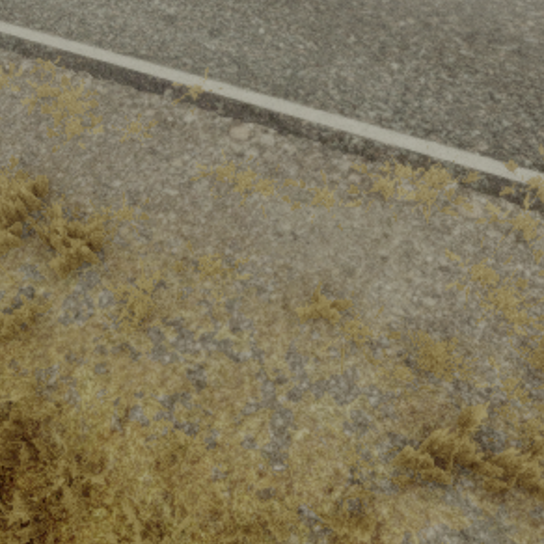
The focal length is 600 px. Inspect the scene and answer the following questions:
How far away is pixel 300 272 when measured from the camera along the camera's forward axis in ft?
17.9

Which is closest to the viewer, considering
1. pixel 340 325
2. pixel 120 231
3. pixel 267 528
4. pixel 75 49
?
pixel 267 528

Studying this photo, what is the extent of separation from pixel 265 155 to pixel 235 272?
1442mm

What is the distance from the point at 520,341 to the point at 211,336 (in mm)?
2415

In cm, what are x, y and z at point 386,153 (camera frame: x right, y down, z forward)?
(107, -120, 614)

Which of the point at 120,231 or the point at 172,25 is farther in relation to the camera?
the point at 172,25

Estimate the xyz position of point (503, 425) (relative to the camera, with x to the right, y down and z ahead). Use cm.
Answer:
(159, 106, 488)

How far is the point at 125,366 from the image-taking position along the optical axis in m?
4.86

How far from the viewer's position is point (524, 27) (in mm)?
7056

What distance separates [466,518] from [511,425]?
2.54ft

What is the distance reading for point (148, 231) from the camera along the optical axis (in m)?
5.57

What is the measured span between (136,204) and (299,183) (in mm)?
1616

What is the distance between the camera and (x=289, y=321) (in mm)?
5187

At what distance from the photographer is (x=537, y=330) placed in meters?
5.32

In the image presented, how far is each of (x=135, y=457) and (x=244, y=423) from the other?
0.87m

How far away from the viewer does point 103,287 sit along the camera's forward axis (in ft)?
17.1

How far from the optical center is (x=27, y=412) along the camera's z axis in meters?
4.68

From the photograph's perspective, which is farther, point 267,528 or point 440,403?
point 440,403

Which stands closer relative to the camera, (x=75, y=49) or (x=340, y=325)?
(x=340, y=325)

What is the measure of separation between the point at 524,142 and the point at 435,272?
173 cm

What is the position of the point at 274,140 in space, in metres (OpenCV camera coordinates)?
(-0.01, -1.40, 6.27)

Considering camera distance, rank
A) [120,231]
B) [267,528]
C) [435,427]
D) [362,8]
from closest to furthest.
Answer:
1. [267,528]
2. [435,427]
3. [120,231]
4. [362,8]

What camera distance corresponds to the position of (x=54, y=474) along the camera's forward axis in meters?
4.26
